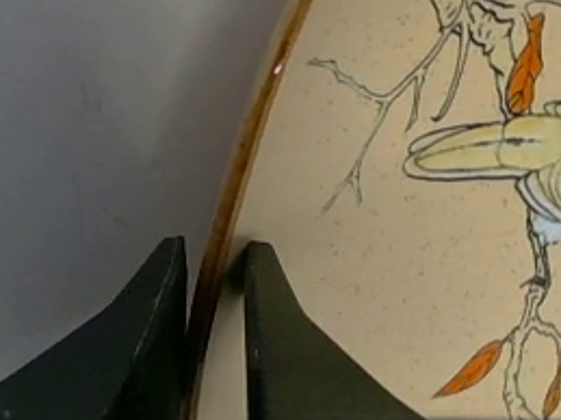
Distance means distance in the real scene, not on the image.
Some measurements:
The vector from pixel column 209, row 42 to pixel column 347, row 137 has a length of 3.0 cm.
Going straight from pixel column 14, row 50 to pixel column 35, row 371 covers 5.9 cm.
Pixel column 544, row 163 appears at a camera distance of 18.5 cm.
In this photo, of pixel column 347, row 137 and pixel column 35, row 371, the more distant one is pixel column 347, row 137.
